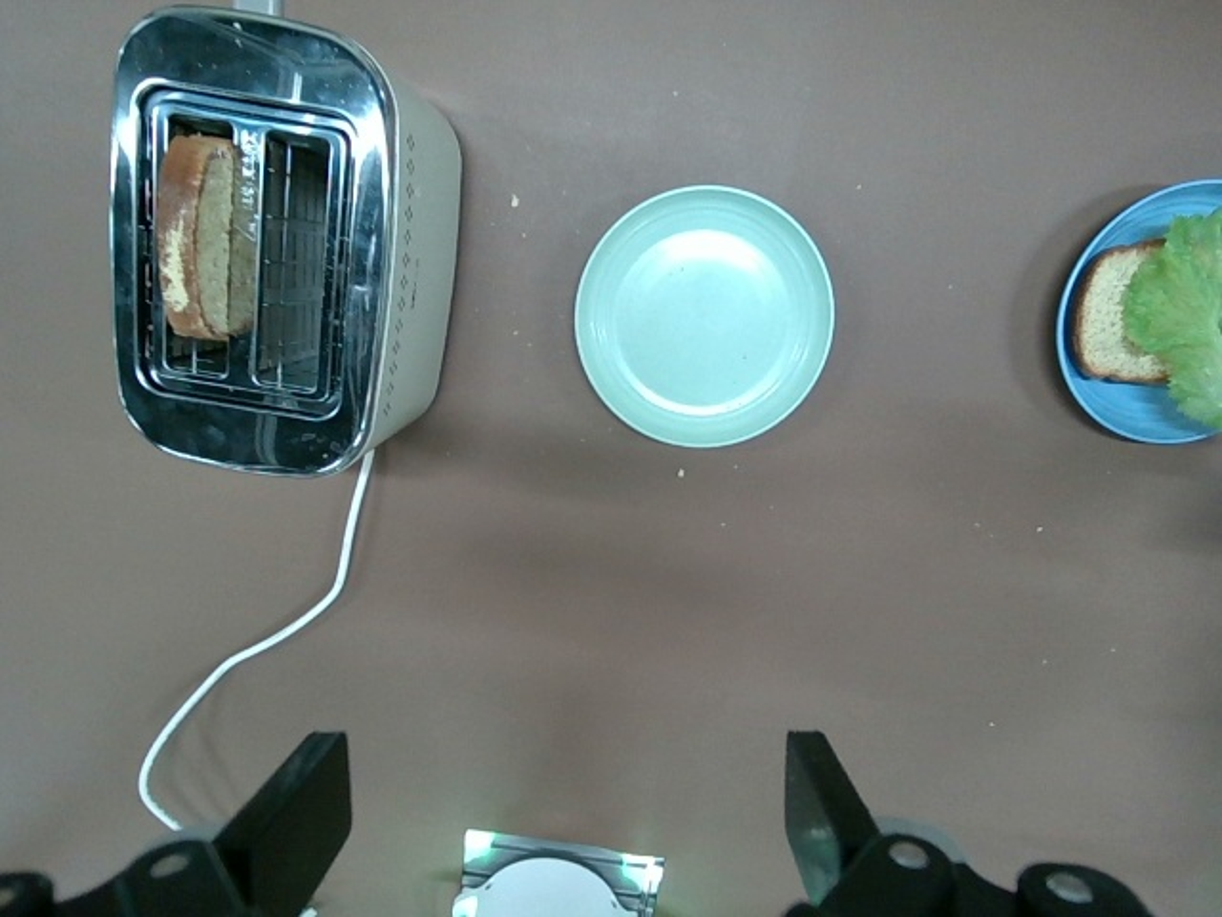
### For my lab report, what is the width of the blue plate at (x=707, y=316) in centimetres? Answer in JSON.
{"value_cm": 19.9}

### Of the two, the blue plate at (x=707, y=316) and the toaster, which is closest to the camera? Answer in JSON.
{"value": "toaster"}

